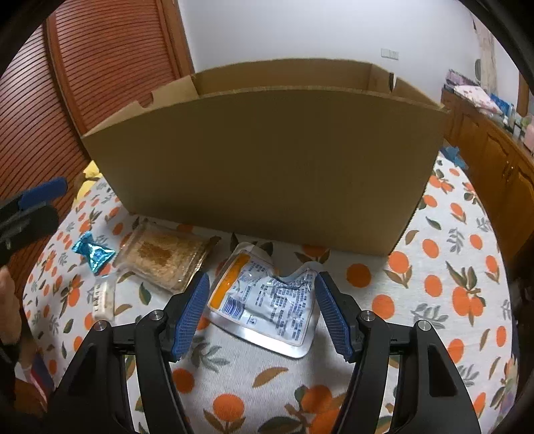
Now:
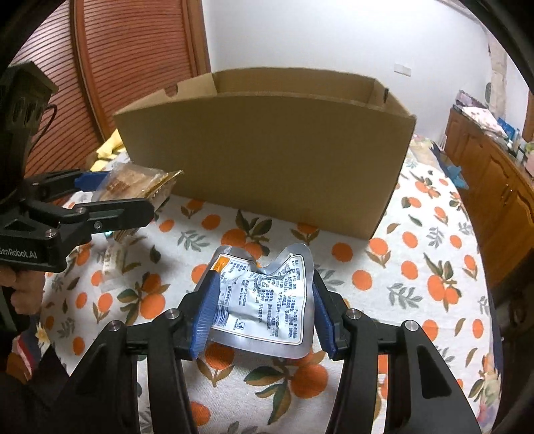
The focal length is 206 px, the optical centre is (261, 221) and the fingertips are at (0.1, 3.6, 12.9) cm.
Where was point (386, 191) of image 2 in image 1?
[412, 198]
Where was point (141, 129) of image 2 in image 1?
[118, 148]
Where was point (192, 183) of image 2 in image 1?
[177, 207]
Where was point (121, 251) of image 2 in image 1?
[109, 292]
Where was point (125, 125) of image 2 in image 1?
[99, 146]
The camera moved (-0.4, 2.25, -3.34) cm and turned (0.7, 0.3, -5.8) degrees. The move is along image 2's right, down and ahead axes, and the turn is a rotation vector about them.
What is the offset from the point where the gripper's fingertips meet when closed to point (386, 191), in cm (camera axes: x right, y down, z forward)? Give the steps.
In image 1: (412, 198)
Lens distortion: too large to triangulate
Depth ≈ 13.4 cm
Right of the camera ≈ 9.4 cm
Down from the camera ≈ -2.3 cm
Offset = (right, down, depth) - fingertips = (9.4, -2.3, 13.4) - (0.1, 3.6, 12.9) = (9.3, -5.9, 0.5) cm
Would the fingertips close on that exact spot? no
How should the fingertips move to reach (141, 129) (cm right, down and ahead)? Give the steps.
In image 1: (118, 148)
Lens distortion: too large to triangulate
Depth ≈ 18.0 cm
Right of the camera ≈ -13.0 cm
Down from the camera ≈ -10.0 cm
Offset = (right, down, depth) - fingertips = (-13.0, -10.0, 18.0) - (0.1, 3.6, 12.9) = (-13.1, -13.6, 5.1) cm
Would the fingertips close on that exact spot? no
